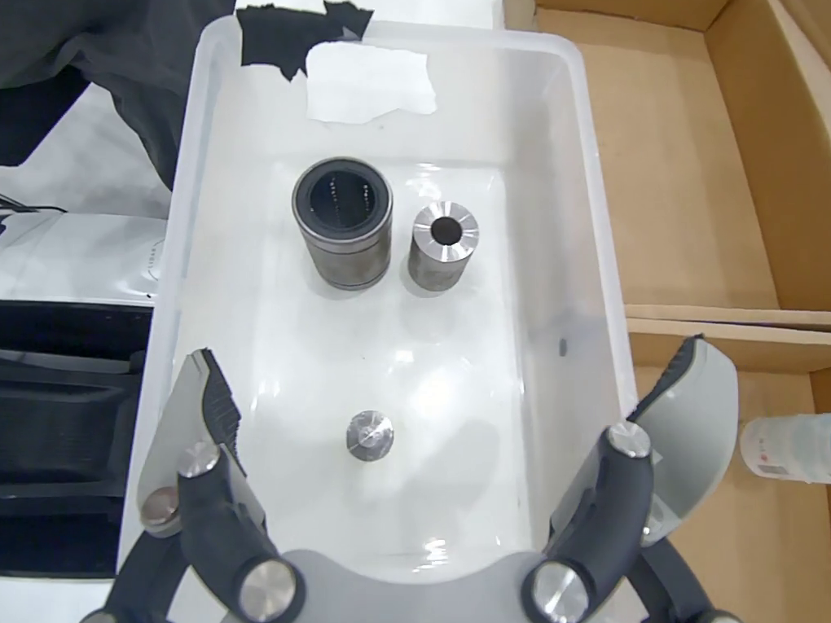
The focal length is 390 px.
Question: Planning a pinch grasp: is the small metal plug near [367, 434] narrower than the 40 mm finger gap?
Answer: Yes.

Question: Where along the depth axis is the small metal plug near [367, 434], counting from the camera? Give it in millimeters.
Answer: Around 189 mm.

